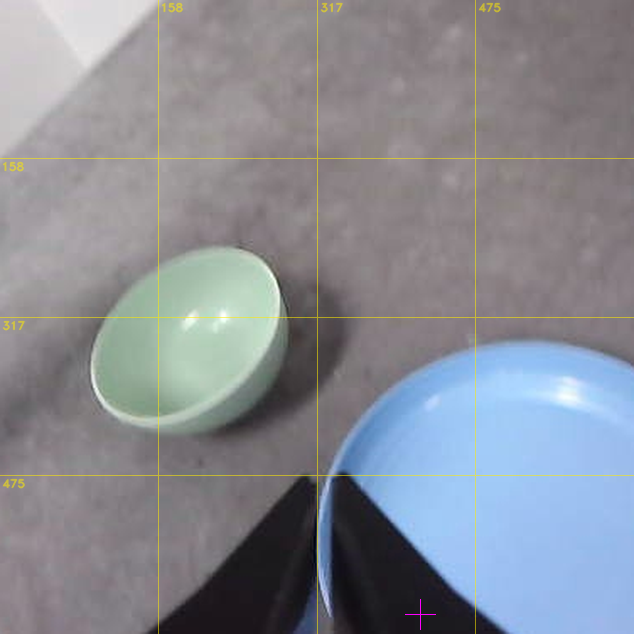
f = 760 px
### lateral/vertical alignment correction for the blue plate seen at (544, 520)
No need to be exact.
Go 11 centimetres right and 16 centimetres down.

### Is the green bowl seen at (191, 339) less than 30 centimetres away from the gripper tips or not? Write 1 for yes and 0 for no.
0

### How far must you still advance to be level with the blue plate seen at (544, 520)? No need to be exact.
21 centimetres more.

